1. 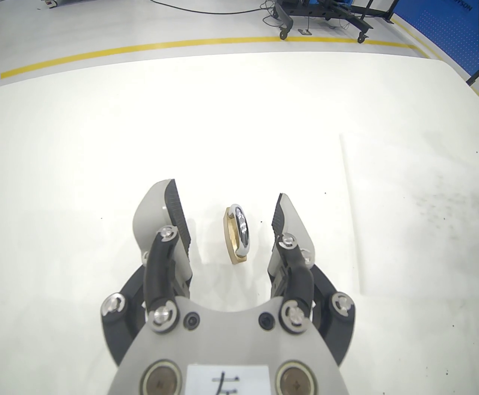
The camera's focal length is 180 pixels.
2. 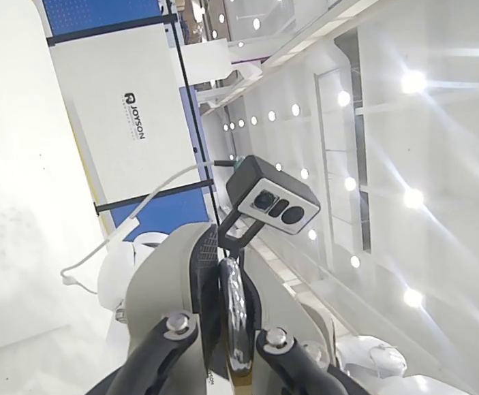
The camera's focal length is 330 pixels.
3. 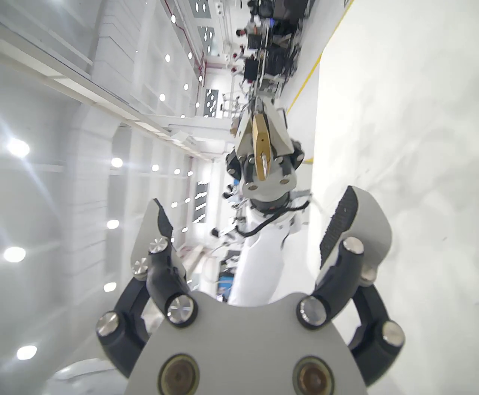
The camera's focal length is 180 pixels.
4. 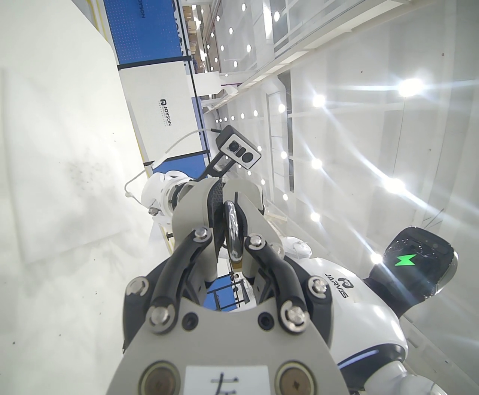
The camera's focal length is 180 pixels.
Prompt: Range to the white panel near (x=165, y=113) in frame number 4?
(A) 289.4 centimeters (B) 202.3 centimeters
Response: (A) 289.4 centimeters

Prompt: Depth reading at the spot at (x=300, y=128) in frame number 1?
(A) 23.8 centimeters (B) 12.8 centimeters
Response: (A) 23.8 centimeters

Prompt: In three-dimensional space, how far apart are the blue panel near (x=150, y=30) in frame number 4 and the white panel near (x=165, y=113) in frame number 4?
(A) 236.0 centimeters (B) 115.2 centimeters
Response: (B) 115.2 centimeters

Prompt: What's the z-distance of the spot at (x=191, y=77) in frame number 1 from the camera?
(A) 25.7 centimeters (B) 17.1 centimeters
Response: (A) 25.7 centimeters

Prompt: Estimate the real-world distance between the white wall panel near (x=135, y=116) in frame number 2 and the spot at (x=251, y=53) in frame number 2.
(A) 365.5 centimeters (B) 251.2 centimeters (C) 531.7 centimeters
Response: (A) 365.5 centimeters

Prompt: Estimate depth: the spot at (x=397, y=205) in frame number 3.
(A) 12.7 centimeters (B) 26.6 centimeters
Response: (B) 26.6 centimeters

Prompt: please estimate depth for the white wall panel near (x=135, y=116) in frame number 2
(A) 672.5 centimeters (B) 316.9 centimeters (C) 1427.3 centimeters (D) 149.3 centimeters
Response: (B) 316.9 centimeters

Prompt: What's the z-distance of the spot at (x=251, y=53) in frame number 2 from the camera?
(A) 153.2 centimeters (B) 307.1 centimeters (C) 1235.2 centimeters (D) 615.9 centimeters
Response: (D) 615.9 centimeters

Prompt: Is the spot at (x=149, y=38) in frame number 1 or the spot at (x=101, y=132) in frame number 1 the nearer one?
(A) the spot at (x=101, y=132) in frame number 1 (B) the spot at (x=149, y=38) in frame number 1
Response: (A) the spot at (x=101, y=132) in frame number 1

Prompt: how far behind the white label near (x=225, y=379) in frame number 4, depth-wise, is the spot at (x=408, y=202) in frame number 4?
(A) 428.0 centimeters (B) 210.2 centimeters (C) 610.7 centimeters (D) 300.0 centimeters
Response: (D) 300.0 centimeters

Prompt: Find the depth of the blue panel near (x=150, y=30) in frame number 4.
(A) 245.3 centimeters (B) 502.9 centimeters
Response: (A) 245.3 centimeters

